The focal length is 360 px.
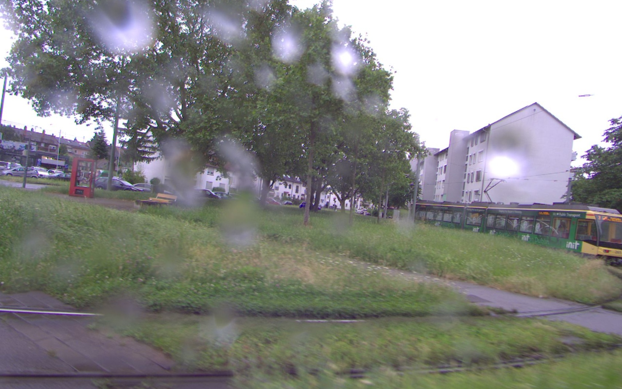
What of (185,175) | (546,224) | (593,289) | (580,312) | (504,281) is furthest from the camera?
(185,175)

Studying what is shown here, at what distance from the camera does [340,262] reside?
7.33 m

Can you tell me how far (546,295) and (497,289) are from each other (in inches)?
40.8

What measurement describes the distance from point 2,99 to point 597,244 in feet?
199

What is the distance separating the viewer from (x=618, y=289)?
10.4 meters

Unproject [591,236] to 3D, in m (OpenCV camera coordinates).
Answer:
(16.14, 2.30, 20.48)

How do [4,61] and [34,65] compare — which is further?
[4,61]

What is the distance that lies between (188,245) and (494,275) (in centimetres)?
775

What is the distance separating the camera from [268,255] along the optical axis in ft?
22.3

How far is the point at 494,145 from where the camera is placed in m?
47.6

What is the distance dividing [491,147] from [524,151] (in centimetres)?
432

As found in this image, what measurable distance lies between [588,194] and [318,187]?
86.7 ft

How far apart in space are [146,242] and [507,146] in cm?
5105

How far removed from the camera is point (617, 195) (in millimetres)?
30382

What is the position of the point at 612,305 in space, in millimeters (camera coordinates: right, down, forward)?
(6651, 2363, 7818)

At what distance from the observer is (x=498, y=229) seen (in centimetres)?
2992

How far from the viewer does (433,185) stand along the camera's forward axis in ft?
241

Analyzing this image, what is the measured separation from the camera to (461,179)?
56.3 metres

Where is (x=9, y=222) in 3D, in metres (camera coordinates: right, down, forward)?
(-5.48, 0.50, 6.68)

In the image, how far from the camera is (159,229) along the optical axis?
300 inches

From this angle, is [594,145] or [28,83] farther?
[594,145]

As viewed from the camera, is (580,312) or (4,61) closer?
(580,312)

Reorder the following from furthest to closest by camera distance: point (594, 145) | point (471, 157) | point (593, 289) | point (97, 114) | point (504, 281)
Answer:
point (471, 157), point (594, 145), point (97, 114), point (593, 289), point (504, 281)
